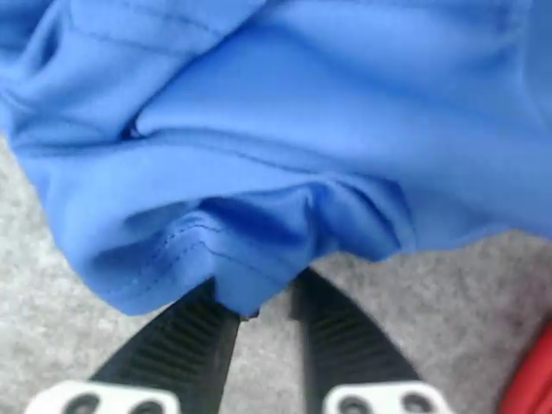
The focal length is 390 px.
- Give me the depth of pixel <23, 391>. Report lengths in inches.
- 5.1in
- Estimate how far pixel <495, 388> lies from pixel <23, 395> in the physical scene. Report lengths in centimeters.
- 16.7cm
